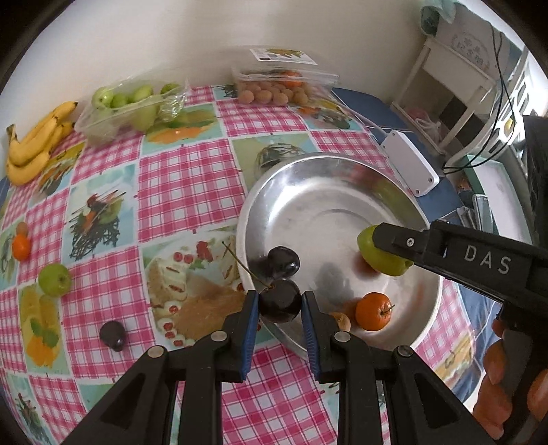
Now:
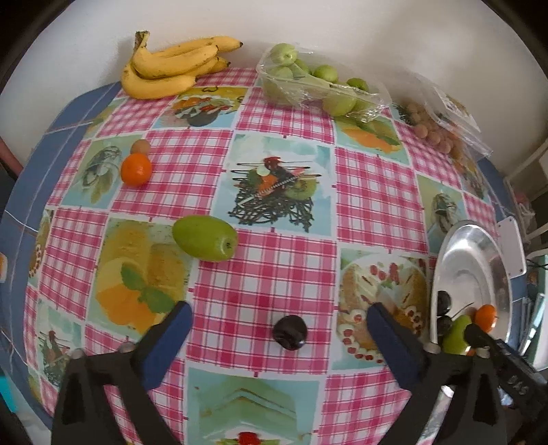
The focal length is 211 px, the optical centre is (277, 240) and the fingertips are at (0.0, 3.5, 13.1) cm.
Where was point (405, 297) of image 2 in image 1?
[227, 272]
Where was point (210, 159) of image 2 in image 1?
[58, 218]
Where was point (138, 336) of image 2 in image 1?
[50, 370]
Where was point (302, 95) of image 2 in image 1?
[109, 129]
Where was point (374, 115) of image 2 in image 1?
[174, 110]
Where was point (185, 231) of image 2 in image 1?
[41, 280]
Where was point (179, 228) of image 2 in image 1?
[40, 279]
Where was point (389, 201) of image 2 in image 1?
[192, 182]
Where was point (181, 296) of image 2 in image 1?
[58, 330]
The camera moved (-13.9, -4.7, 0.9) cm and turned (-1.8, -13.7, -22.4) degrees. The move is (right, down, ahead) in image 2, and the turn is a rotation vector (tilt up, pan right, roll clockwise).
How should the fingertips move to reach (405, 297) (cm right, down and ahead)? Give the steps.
Match in image 1: (227, 272)
Lens distortion: too large to triangulate
Depth by eye ≈ 18.2 cm
Right of the camera ≈ 13.2 cm
Down from the camera ≈ 5.9 cm
Offset = (right, down, depth) - fingertips = (13.2, 5.9, 18.2) - (0.0, 3.5, 13.1) = (13.2, 2.4, 5.1) cm
Between the fingers? no
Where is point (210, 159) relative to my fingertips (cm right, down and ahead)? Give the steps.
Match in image 1: (58, 218)
Lens distortion: too large to triangulate
Depth by eye ≈ 21.0 cm
Right of the camera ≈ -7.3 cm
Down from the camera ≈ -8.9 cm
Offset = (right, down, depth) - fingertips = (-7.3, -8.9, 21.0) - (0.0, 3.5, 13.1) = (-7.3, -12.4, 7.9) cm
Between the fingers? no
